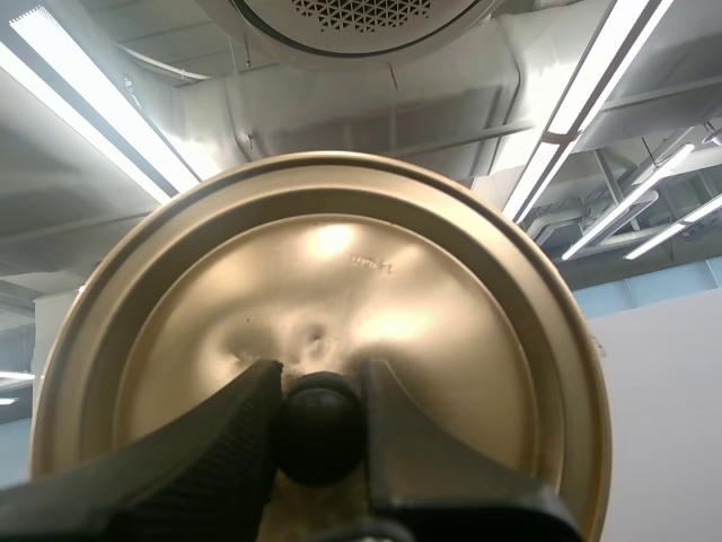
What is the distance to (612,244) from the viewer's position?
4.912m

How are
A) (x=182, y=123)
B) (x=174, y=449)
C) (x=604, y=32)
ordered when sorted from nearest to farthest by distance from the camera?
(x=174, y=449) < (x=604, y=32) < (x=182, y=123)

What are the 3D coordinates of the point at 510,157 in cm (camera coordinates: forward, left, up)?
(274.0, -88.4, 70.4)

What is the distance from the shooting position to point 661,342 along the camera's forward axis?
1.948 ft

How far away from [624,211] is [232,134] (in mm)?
3672

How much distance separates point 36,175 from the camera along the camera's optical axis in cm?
212.2

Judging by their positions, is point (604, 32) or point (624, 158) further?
point (624, 158)

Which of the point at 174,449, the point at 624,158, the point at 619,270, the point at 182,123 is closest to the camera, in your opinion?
the point at 174,449

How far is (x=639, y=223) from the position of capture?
469.7 centimetres

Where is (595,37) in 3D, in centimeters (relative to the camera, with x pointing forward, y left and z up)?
(165.9, -86.4, 88.7)

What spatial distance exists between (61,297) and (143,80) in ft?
9.011

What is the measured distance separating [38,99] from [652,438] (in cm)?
186.9

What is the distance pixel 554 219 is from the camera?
14.948 feet

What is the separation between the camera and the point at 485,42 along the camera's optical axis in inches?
78.26

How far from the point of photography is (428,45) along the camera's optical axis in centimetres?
147.7

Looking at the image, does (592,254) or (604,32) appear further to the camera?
(592,254)

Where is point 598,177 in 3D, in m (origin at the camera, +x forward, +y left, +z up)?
(4.138, -2.177, 0.874)

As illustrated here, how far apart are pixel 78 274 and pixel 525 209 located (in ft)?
11.973

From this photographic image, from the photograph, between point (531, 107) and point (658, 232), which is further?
point (658, 232)

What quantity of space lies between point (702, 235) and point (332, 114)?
5084 mm

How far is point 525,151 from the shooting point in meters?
2.687

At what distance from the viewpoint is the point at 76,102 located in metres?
1.472

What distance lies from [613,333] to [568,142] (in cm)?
201.9
